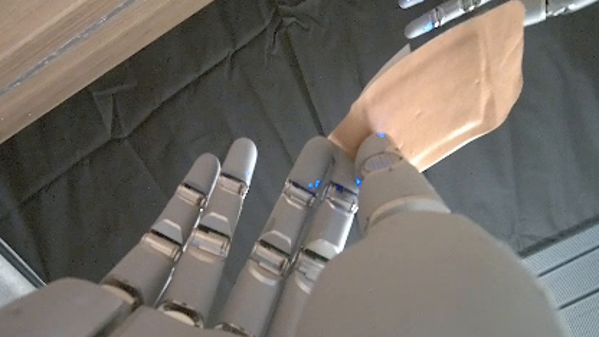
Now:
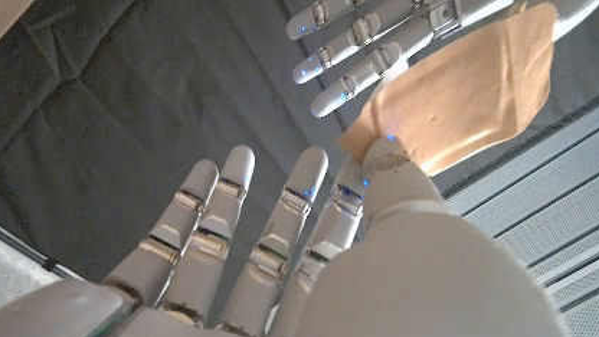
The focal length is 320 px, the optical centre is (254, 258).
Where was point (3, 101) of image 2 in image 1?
[55, 147]
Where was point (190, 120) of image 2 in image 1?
hidden
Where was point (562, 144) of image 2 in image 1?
[559, 257]
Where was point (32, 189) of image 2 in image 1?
[60, 226]
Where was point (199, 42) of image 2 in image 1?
[236, 124]
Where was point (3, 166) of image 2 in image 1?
[39, 202]
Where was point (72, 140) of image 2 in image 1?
[108, 189]
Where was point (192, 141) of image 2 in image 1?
hidden
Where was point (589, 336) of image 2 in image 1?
out of view
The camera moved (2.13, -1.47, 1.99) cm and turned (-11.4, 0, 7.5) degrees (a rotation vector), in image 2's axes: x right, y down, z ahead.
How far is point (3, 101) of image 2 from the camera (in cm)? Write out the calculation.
Match in image 1: (55, 147)
Lens distortion: small, but non-square pixels can throw off triangulation
Estimated depth ~ 62.0 cm
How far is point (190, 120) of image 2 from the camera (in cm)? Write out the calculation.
Match in image 1: hidden, so can't triangulate
Estimated depth ~ 69.1 cm
